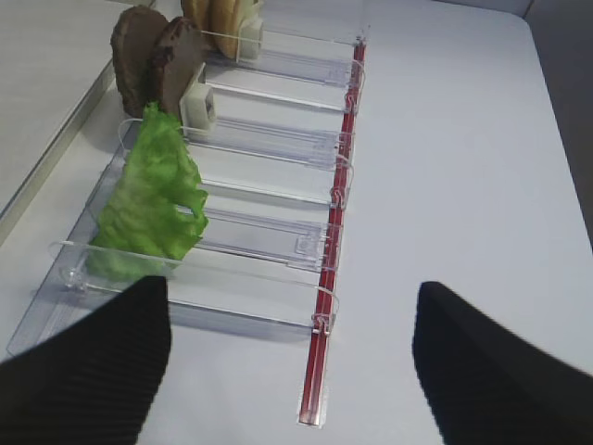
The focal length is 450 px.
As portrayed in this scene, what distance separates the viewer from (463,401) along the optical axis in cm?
9.2

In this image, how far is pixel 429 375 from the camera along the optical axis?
11.1cm

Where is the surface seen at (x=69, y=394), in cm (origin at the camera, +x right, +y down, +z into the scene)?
(-3.6, 2.9, 7.1)

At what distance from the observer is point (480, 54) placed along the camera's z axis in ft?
1.683

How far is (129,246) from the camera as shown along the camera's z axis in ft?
0.964

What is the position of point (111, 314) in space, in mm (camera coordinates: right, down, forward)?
(-39, 22, 94)

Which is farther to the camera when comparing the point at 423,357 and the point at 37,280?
the point at 37,280

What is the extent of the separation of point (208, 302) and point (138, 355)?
212 millimetres

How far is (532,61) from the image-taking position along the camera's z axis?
51.3 cm

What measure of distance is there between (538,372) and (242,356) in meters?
0.235

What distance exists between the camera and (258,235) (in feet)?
1.127

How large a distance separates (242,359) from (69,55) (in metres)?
0.349

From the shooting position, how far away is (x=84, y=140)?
1.266 feet

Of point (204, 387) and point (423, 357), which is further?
point (204, 387)

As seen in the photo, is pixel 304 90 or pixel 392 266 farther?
pixel 304 90

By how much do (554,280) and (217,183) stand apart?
0.887 feet

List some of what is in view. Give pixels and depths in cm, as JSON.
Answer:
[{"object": "red strip", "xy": [324, 305], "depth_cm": 31.3}]

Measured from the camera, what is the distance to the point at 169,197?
0.910ft
